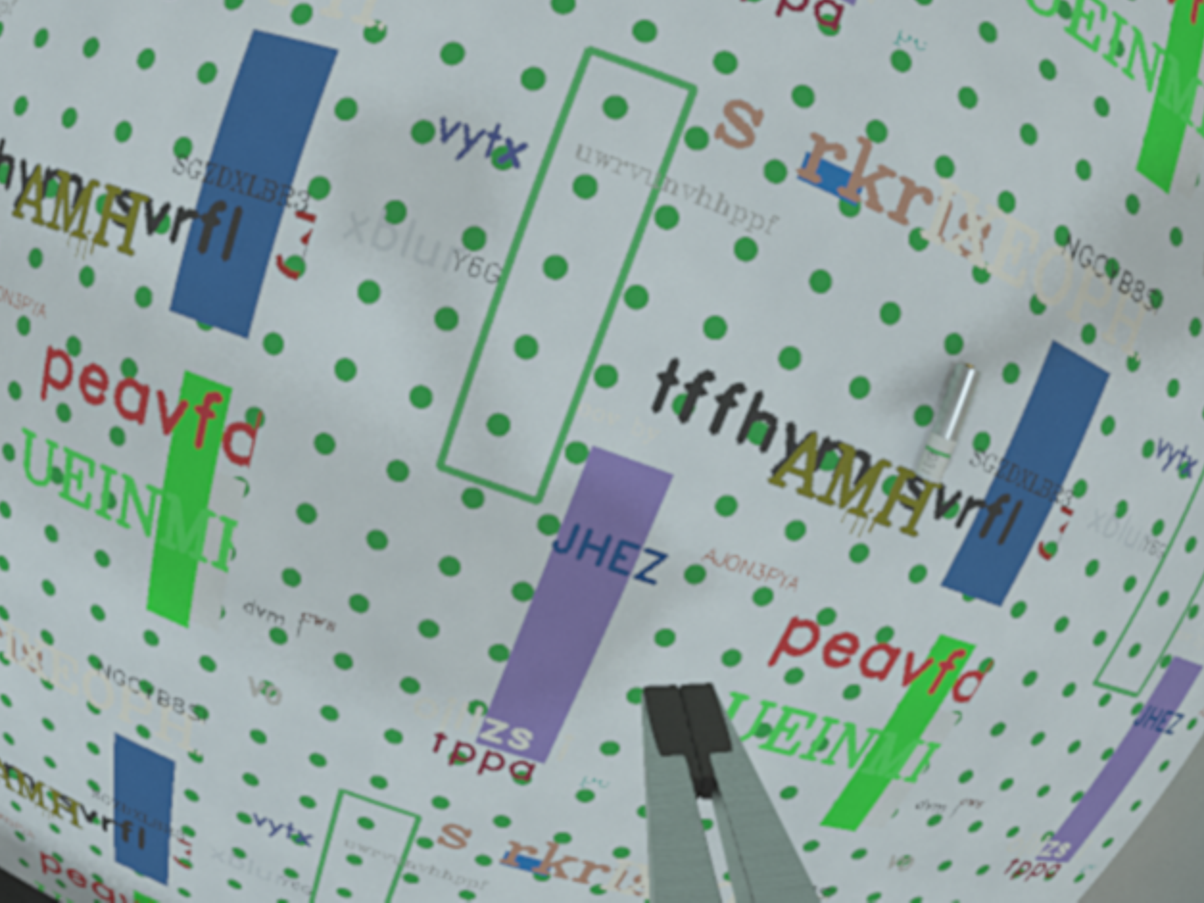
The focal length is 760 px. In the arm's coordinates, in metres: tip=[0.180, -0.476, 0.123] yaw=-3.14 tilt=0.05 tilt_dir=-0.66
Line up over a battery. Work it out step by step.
Battery: at (949, 423)
Where the gripper would land: (644, 532)
Offset right in the picture: about 0.111 m
Offset up in the picture: about 0.043 m
Picture right, in the arm's axes = (cos(yaw), sin(yaw)) = (cos(-3.14), sin(-3.14)) = (-1.000, -0.002)
Picture up, in the arm's axes = (-sin(yaw), cos(yaw)) = (0.002, -1.000)
Move = offset right * picture right + offset up * picture up = 0.111 * (-1.000, -0.002) + 0.043 * (0.002, -1.000) = (-0.111, -0.043) m
Goal = tip + move = (0.180, -0.476) + (-0.111, -0.043) = (0.069, -0.519) m
Length of the move = sqrt((-0.111)^2 + (-0.043)^2) = 0.119 m
Lined up before the move (within 0.02 m)? 0.119 >= 0.02, so no
